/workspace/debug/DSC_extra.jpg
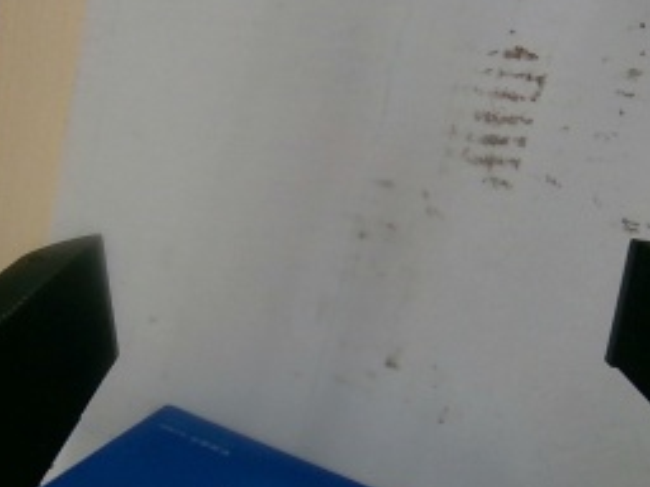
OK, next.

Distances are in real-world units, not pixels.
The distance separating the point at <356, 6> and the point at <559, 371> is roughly 22.6 cm.
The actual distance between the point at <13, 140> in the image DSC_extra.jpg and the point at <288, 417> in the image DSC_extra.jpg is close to 26.4 cm.
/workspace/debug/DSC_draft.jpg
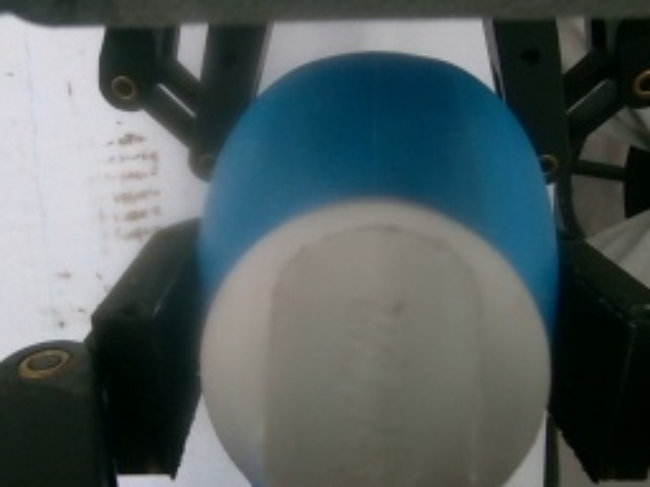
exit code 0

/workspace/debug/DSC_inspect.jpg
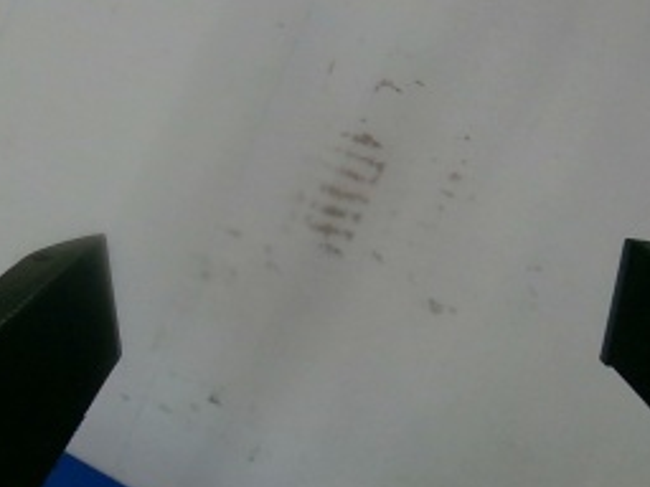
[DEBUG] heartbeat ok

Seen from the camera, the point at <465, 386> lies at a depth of 31.9 cm.
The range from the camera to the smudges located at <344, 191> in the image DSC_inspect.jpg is 32.2 cm.
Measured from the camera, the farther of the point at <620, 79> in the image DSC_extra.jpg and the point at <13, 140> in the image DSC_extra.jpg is the point at <13, 140> in the image DSC_extra.jpg.
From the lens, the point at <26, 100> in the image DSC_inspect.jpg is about 34.1 cm away.
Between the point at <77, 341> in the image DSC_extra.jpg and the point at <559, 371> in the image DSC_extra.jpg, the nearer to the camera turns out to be the point at <77, 341> in the image DSC_extra.jpg.
